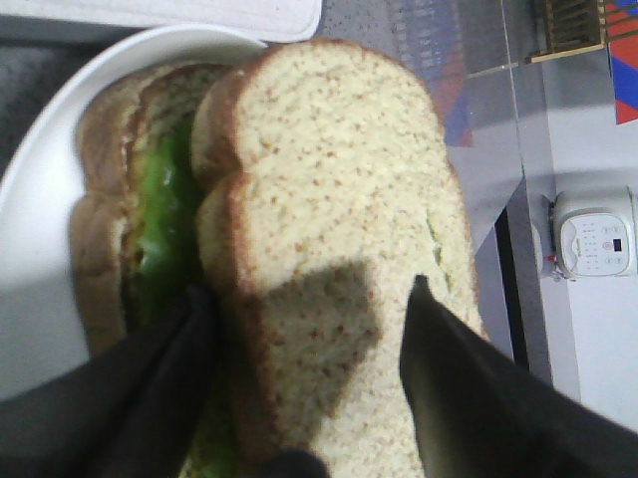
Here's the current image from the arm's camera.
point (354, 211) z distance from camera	132mm
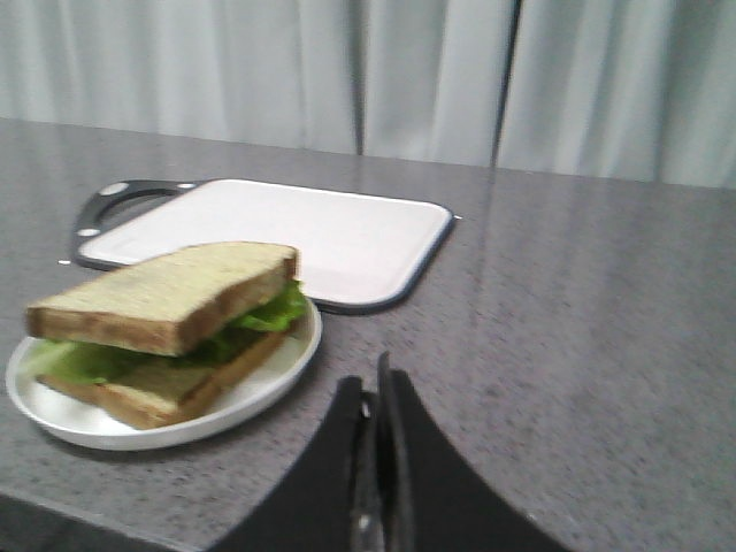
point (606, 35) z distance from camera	661mm
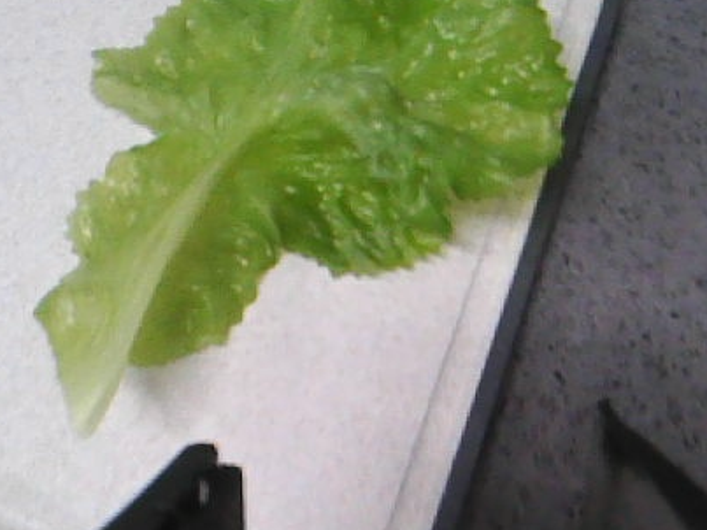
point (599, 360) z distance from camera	227mm
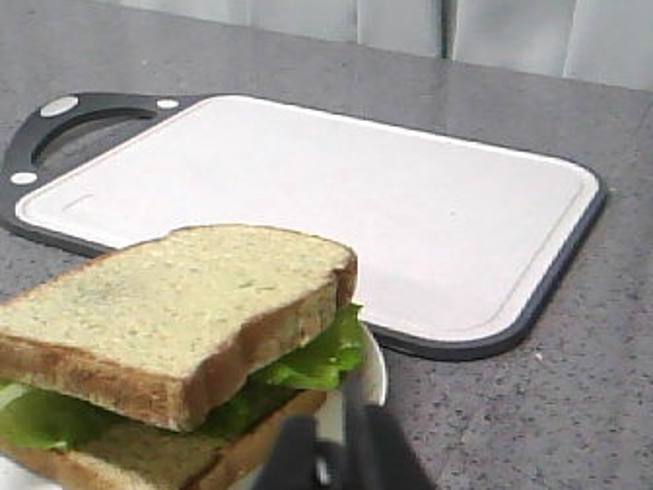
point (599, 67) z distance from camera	775mm
